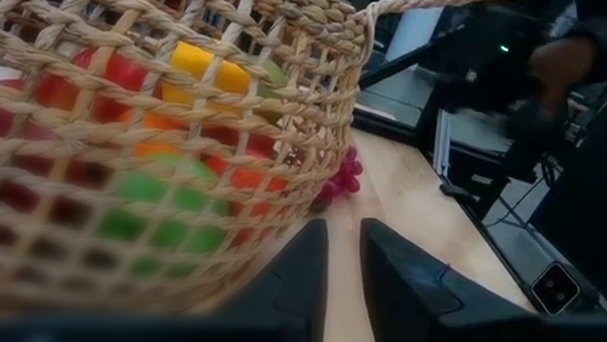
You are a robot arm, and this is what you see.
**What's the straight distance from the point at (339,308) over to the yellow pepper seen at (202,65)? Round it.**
21 cm

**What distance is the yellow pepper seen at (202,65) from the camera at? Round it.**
20 cm

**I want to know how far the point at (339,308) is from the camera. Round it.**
32 cm

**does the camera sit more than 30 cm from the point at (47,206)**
no

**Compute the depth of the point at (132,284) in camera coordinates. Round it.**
22 cm

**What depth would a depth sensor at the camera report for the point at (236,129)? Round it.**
21 cm

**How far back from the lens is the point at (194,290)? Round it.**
26 cm

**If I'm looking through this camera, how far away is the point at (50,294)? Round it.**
21 cm

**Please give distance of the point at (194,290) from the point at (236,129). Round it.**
12 cm

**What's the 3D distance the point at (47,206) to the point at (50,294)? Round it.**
5 cm

